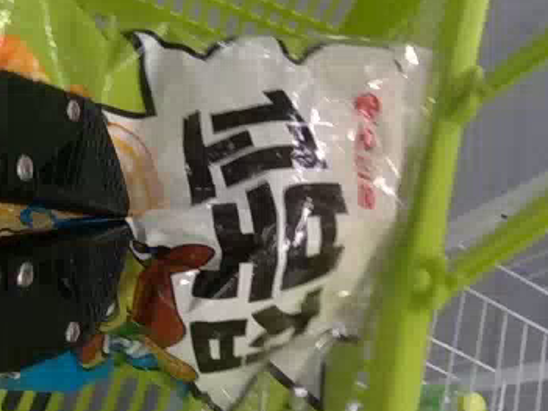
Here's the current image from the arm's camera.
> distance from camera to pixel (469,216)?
Around 467 mm.
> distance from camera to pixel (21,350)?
Around 138 mm.
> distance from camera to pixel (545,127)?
Around 1675 mm.
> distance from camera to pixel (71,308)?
Around 151 mm.
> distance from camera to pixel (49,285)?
Around 146 mm.
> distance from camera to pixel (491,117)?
Around 1606 mm.
